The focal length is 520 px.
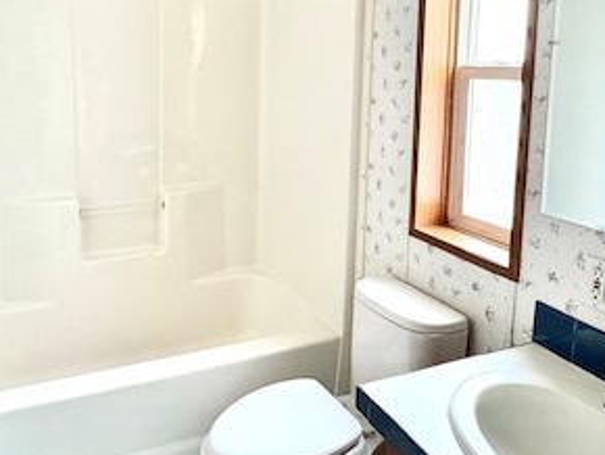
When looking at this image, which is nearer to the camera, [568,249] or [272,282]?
[568,249]

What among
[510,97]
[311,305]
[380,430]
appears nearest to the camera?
[380,430]

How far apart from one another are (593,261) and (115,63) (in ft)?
6.38

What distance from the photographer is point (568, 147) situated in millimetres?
1290

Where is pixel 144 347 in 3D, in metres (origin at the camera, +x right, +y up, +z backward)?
(-0.80, -0.56, -2.62)

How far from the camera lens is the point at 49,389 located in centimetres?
175

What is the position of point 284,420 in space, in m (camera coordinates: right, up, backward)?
(-0.07, -0.53, -1.64)

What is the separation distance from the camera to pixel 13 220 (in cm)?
218

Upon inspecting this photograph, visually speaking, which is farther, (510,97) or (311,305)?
(311,305)

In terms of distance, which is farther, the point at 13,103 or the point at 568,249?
the point at 13,103

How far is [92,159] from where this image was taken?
2303 mm

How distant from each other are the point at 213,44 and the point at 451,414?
1901mm

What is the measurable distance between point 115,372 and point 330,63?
140cm

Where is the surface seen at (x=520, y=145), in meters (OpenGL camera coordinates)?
(0.53, 0.23, -1.38)

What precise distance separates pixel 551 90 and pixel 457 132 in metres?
0.43

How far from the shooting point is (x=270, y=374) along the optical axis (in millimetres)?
2071

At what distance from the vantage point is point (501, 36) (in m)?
1.54

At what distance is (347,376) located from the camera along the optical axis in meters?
2.20

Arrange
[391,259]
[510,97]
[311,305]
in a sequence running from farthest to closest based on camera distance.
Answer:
1. [311,305]
2. [391,259]
3. [510,97]

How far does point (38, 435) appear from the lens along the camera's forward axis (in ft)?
5.65

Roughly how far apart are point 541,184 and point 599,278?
0.24 m

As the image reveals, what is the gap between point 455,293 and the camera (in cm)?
167

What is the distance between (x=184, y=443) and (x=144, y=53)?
1.62 metres
